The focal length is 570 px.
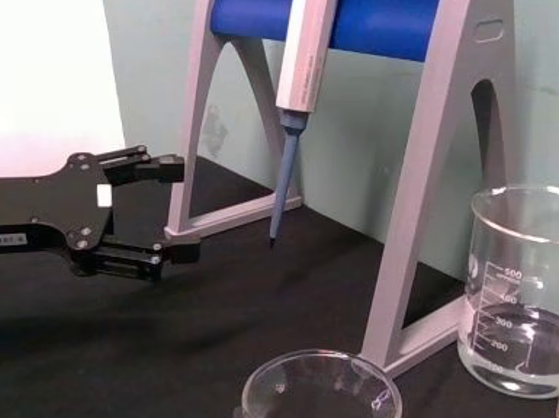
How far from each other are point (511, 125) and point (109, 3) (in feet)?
2.63

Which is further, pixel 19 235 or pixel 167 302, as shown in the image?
pixel 167 302

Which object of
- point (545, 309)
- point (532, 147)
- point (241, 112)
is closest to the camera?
point (545, 309)

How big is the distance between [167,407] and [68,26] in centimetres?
82.0

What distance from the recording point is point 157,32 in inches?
34.28

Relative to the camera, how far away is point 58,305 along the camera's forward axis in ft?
1.57

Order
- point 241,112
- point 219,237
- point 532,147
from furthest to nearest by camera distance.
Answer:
point 241,112, point 219,237, point 532,147

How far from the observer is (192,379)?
387 millimetres

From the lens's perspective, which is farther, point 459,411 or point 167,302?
point 167,302

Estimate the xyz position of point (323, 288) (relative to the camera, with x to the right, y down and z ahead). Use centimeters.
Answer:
(3.8, 6.9, 49.7)

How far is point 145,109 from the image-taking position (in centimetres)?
98.4

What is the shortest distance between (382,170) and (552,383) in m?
0.26

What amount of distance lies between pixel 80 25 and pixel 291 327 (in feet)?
2.54

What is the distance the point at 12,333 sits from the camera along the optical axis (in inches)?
17.39

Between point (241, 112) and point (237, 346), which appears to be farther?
point (241, 112)

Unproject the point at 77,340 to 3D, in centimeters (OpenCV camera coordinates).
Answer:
(-15.3, 10.0, 43.1)

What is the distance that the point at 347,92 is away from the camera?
22.43 inches

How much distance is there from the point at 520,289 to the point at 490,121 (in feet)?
0.37

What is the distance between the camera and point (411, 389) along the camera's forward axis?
1.221 feet

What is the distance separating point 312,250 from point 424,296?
0.13 meters

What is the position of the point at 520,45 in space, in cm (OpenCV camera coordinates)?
(17.1, -11.6, 40.9)

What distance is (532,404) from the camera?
35.6cm

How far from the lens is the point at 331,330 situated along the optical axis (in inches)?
17.21
